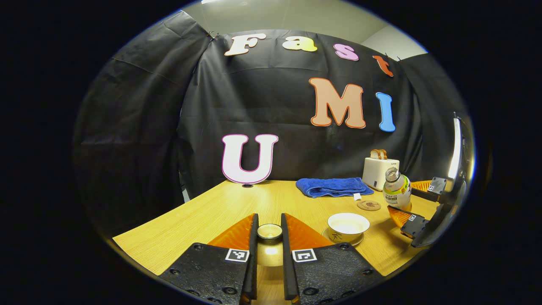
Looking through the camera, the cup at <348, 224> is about 19 cm away.
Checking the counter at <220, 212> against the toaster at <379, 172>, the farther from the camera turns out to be the toaster.
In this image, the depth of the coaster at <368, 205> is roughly 35 cm.
